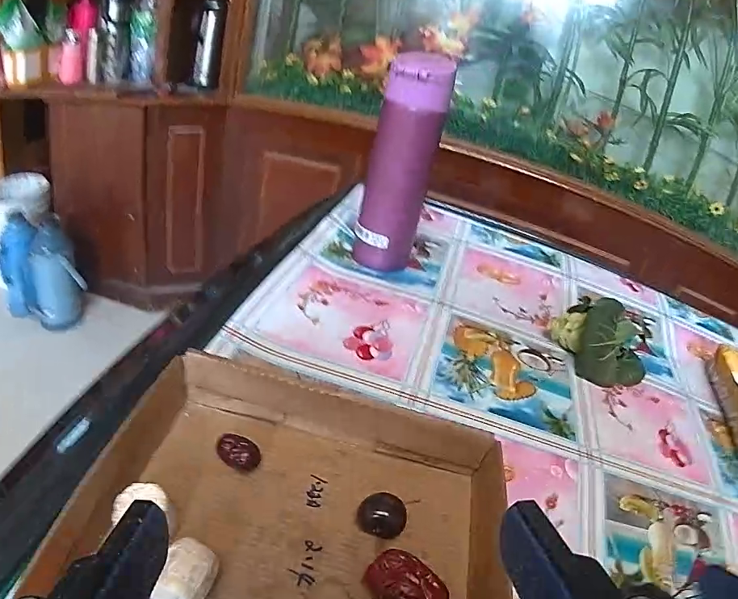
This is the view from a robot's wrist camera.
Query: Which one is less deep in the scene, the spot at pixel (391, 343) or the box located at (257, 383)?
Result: the box located at (257, 383)
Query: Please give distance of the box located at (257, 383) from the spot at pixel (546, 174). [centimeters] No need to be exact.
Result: 118 centimeters
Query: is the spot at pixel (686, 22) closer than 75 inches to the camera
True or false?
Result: true
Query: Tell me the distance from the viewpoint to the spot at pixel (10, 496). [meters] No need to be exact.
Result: 0.21 meters
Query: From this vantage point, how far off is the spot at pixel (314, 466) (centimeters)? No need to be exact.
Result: 28 centimeters
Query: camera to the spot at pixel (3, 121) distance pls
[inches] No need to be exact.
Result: 58 inches
